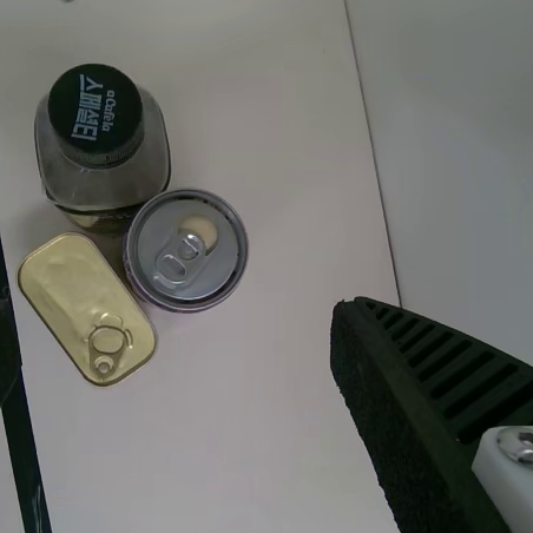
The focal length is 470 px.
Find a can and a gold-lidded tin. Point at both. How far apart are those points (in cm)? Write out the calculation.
Can: pixel (186, 241), depth ≈ 20.6 cm
Gold-lidded tin: pixel (68, 282), depth ≈ 29.7 cm
Gap in the image plane ≈ 8.2 cm
Depth gap = 29.7 − 20.6 = 9.1 cm
Straight-line distance = √(gap in the image plane² + depth gap²) = √(8.2² + 9.1²) = 12.2 cm
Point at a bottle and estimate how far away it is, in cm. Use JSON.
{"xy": [103, 147], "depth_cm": 18.9}
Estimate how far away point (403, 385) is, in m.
0.080
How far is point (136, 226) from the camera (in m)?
0.203
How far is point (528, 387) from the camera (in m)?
0.076
